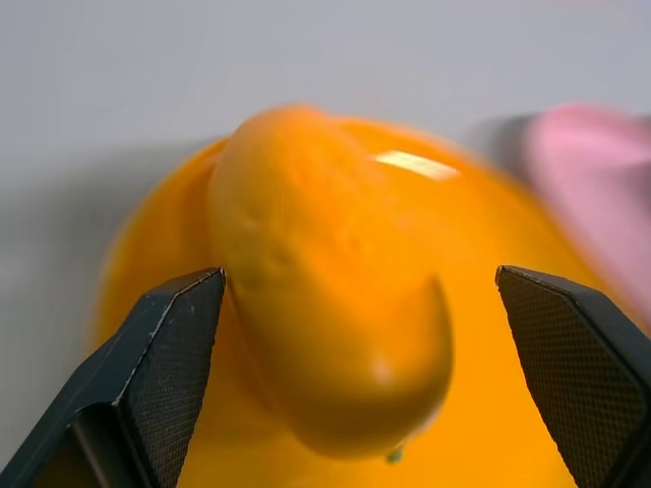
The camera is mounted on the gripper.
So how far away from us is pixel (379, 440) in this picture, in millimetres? 84 mm
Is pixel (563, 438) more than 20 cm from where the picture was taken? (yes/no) no
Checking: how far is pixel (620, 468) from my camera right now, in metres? 0.062 m
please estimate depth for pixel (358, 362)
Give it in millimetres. 84 mm
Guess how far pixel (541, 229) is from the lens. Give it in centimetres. 19.5 cm
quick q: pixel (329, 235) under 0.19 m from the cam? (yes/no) yes
